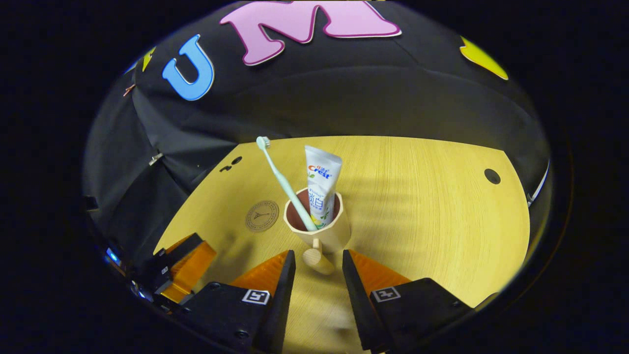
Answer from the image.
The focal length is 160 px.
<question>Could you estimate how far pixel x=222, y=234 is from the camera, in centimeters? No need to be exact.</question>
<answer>33</answer>
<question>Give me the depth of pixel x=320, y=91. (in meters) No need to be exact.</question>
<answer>0.32</answer>
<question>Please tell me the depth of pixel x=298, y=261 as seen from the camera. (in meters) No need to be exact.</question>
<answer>0.23</answer>
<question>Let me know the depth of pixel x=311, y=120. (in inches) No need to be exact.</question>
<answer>17</answer>
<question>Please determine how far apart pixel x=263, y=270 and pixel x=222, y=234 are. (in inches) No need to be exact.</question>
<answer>12</answer>
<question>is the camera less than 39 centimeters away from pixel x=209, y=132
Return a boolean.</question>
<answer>false</answer>
